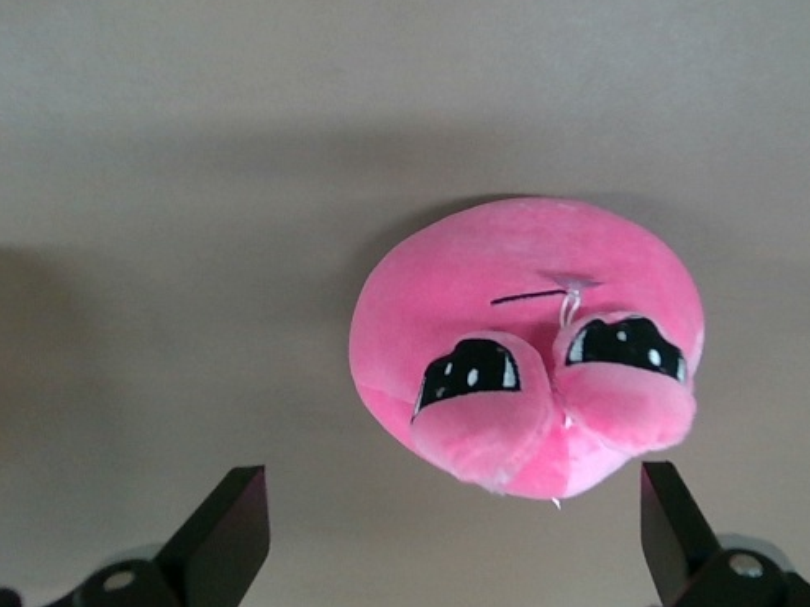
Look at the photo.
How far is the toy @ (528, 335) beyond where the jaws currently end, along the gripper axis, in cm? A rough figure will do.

Approx. 11 cm.

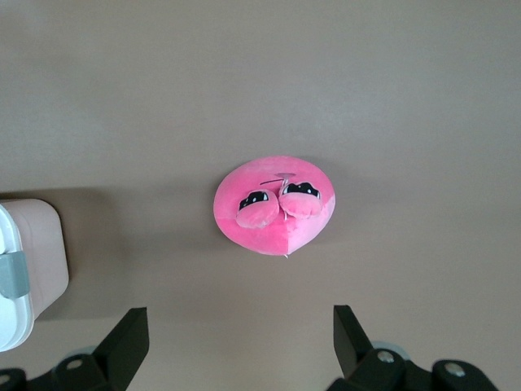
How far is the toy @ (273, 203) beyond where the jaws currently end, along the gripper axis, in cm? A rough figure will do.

Approx. 23 cm.

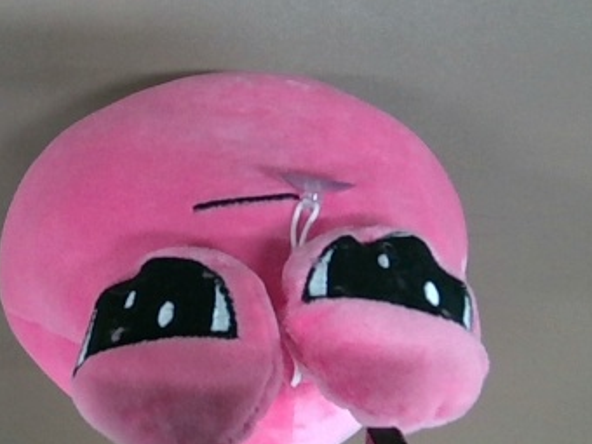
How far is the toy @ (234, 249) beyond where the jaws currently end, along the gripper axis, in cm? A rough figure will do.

Approx. 5 cm.

